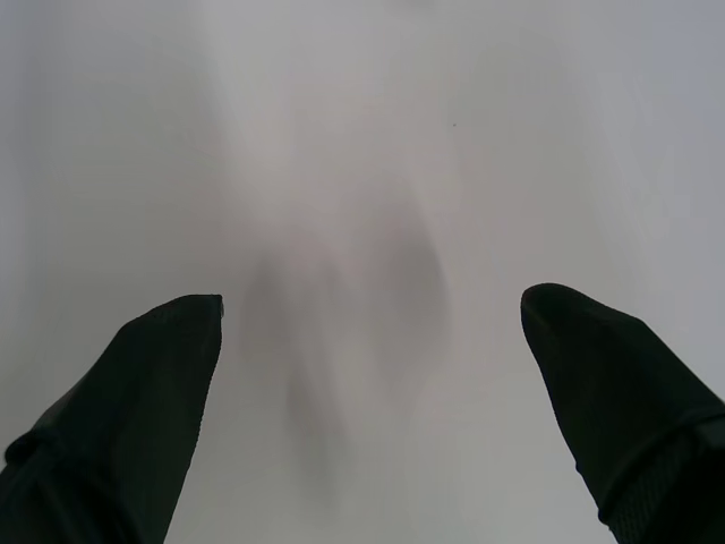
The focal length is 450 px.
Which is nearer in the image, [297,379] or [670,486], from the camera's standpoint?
[670,486]

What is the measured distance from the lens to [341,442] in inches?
5.37

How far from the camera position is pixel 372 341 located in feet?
0.472

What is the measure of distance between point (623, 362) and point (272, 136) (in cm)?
11.5

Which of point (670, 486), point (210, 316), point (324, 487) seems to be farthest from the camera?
point (324, 487)

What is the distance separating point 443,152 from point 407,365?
0.074m

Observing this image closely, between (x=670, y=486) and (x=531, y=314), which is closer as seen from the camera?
(x=670, y=486)

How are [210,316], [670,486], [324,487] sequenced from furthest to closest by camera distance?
[324,487] → [210,316] → [670,486]

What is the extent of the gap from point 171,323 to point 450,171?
11.0 cm

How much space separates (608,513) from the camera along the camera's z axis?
67mm

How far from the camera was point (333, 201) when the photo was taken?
144 mm

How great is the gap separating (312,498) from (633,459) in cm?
9.3

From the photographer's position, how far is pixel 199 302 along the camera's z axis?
0.291 feet

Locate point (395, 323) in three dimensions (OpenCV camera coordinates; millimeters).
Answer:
(13, 17, 145)

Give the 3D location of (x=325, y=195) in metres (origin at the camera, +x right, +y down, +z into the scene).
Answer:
(-0.010, -0.024, 0.143)

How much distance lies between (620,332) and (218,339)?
76 mm

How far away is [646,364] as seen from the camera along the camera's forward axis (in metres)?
0.064

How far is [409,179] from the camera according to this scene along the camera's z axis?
0.495ft

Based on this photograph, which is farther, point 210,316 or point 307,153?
point 307,153

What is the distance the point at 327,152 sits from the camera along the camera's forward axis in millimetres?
145

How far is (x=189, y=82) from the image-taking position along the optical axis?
0.450 feet

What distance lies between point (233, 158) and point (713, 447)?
5.11 inches

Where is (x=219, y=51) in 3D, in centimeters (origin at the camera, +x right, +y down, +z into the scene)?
(-4.3, -6.8, 13.8)
